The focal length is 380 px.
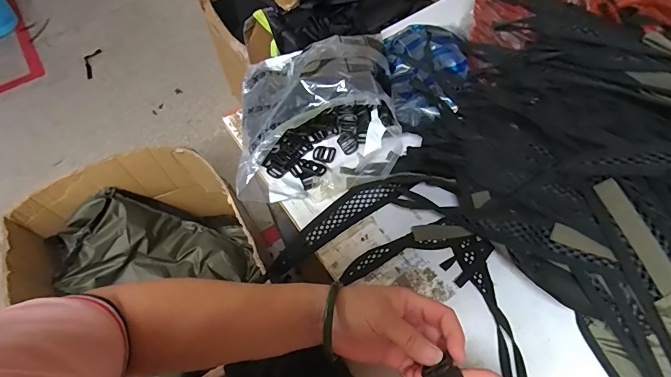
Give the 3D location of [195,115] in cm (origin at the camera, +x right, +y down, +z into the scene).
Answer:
(-59.2, -31.0, 160.8)

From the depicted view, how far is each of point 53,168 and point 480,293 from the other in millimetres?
1664

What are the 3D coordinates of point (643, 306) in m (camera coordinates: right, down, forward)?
(0.316, 0.121, 0.388)

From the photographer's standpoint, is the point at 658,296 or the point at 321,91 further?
the point at 321,91

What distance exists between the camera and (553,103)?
1.484 feet

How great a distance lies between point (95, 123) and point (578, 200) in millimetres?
1765

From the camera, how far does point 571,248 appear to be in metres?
0.422

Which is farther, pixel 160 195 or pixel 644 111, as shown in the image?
pixel 160 195

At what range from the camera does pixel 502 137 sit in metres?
0.473

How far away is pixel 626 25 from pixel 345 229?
45.2cm

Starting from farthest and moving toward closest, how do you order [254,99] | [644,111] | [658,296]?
[254,99], [644,111], [658,296]

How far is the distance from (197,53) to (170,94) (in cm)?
22.9

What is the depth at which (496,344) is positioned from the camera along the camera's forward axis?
1.461 feet

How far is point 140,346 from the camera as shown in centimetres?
31.3

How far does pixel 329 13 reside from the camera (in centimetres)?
89.8

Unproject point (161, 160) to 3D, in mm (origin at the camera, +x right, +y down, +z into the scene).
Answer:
(-430, -70, 936)

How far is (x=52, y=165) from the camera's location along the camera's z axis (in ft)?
4.936

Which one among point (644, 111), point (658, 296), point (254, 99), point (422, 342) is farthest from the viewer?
point (254, 99)

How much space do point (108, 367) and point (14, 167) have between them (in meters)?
1.578

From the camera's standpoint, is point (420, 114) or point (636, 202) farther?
point (420, 114)

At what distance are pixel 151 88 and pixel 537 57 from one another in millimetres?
1623

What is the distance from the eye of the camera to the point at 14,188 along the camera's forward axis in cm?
141.7

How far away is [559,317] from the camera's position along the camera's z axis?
458 millimetres
